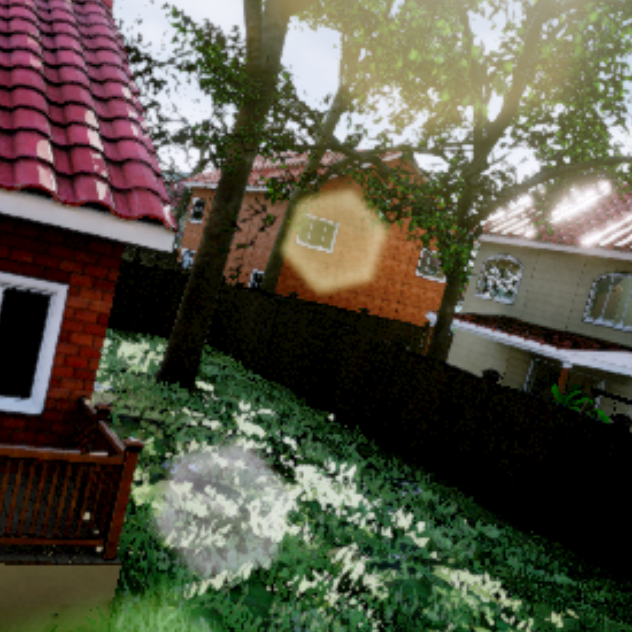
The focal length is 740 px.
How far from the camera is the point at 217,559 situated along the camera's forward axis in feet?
27.6

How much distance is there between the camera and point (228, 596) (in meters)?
7.47

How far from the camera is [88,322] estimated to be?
7.78 meters

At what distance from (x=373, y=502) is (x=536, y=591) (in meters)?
3.13

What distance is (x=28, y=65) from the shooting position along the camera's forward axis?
840 centimetres

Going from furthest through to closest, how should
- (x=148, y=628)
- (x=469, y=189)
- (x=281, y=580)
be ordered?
(x=469, y=189) → (x=281, y=580) → (x=148, y=628)

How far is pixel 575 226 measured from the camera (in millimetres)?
24923

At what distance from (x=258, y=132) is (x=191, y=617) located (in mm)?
13245

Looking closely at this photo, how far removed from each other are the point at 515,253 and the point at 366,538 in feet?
58.3

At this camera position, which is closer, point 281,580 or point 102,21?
point 281,580

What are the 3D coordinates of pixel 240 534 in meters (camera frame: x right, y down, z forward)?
(-1.01, 2.95, 9.66)

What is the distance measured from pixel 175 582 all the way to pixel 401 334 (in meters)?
24.3

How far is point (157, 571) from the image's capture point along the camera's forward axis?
26.2ft

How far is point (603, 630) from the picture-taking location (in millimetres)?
9036

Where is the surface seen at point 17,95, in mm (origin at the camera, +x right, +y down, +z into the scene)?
(-3179, -2320, 7849)

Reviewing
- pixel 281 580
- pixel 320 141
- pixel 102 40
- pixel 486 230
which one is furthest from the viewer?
pixel 320 141

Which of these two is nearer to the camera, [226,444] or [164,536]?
[164,536]

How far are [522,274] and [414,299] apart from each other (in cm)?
1151

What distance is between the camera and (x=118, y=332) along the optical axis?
2445cm

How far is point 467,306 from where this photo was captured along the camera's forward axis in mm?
27994

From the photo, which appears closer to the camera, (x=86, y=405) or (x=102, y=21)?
(x=86, y=405)

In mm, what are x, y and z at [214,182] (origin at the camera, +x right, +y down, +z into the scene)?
(-5491, -7083, 40137)

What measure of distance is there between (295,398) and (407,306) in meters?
18.1
